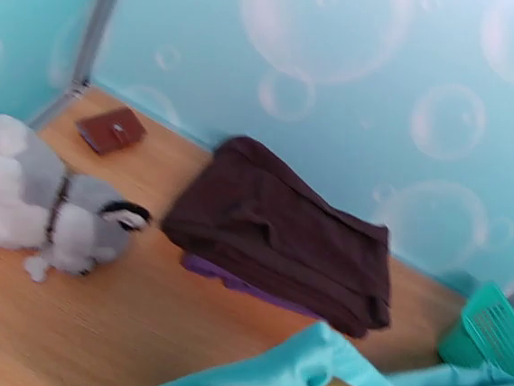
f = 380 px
- If this photo were placed immediately to the left of another photo, would the plush toy be closer to the join than to this photo's outer edge?
- No
- To drag a selection box from the center of the wallet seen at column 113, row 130 to the center of the plush toy in top-origin pixel coordinates, would the y displacement be negative or positive?
- Positive
- To bring the camera into contact with one of the wallet or the plush toy, which needs more travel?
- The wallet
- At the same range, which of the dark garment seen at column 248, row 216 or the wallet would return fewer points to a depth camera?
- The wallet
- If the photo is rotated 90 degrees clockwise, which ends up farther right: the wallet or the plush toy?
- The wallet
